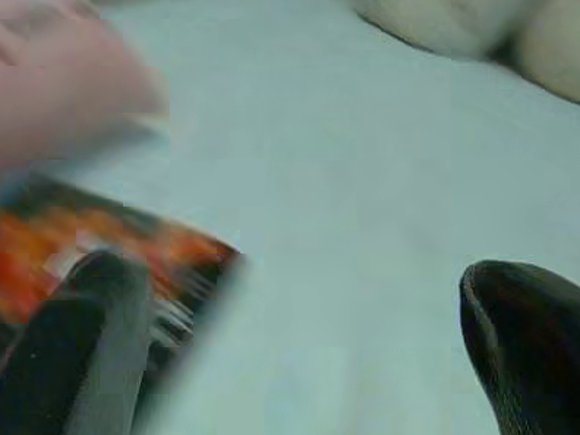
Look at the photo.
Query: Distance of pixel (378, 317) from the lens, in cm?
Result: Close to 40.7 centimetres.
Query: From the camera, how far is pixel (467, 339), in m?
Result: Somewhere near 0.106 metres.
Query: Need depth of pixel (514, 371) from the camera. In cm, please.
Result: About 8.5 centimetres.
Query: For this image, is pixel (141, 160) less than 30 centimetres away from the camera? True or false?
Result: False.
